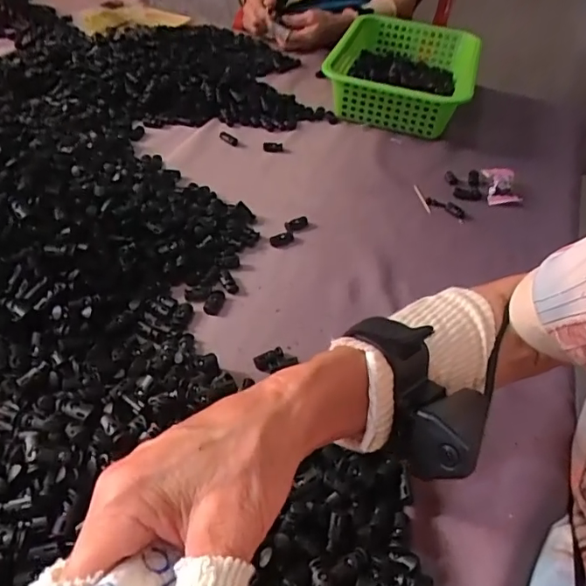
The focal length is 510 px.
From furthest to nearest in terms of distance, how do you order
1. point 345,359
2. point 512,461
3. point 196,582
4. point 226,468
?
point 512,461
point 345,359
point 226,468
point 196,582

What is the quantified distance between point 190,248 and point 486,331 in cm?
31.9

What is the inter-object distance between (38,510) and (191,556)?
199 mm

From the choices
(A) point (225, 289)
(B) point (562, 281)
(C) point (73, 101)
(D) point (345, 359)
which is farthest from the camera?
(C) point (73, 101)

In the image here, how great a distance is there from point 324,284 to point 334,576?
0.965 ft

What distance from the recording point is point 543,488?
0.391m

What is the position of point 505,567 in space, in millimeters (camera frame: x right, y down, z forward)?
(147, 190, 351)

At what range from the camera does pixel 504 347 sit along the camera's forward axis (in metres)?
0.331

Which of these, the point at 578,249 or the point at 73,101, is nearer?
the point at 578,249

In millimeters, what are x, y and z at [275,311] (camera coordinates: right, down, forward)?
(-17, 19, 511)

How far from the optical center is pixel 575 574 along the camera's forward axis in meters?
0.334

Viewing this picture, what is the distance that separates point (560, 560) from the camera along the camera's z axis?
346 millimetres

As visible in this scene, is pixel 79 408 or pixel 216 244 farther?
pixel 216 244

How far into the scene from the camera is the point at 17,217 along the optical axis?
459mm

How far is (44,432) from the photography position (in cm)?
35.3

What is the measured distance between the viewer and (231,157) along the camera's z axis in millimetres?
704

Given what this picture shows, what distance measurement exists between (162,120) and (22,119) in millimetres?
199

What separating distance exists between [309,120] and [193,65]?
20.2cm

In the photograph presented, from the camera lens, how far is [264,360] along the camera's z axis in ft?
1.486

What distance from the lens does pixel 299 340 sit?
48.6cm

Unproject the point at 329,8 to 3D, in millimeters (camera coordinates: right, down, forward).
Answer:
(75, -586, 1046)

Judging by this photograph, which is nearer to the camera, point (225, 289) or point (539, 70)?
point (225, 289)

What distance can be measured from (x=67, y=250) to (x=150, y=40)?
503mm
